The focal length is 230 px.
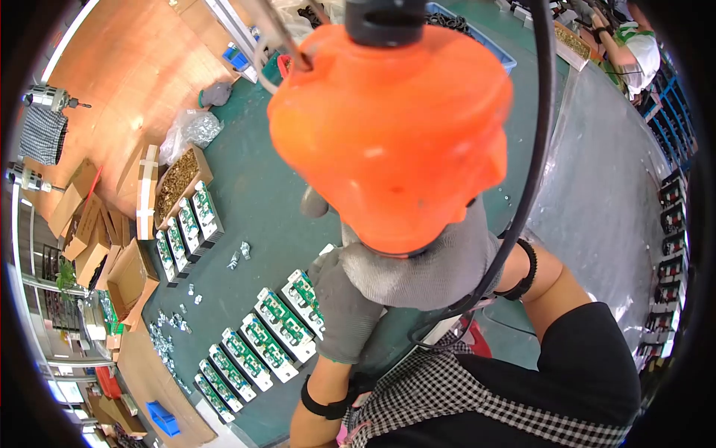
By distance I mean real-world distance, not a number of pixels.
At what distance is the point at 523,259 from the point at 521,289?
0.037m

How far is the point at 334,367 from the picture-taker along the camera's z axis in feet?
0.722

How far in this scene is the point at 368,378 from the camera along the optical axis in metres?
0.262

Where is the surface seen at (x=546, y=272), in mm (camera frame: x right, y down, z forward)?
(208, 62, 177)

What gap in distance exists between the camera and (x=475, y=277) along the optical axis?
10.8 centimetres

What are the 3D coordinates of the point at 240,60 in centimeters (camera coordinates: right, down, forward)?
(-29.7, -40.2, 44.3)

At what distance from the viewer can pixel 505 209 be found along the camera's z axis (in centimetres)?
32.0

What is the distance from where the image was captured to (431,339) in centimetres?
34.5

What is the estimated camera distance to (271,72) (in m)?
0.487

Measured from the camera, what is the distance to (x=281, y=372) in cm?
30.5

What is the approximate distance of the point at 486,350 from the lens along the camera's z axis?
24.45 inches

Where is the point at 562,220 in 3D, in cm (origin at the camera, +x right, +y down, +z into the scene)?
(38.2, 0.9, 29.1)

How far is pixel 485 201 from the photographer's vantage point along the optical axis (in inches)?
12.57
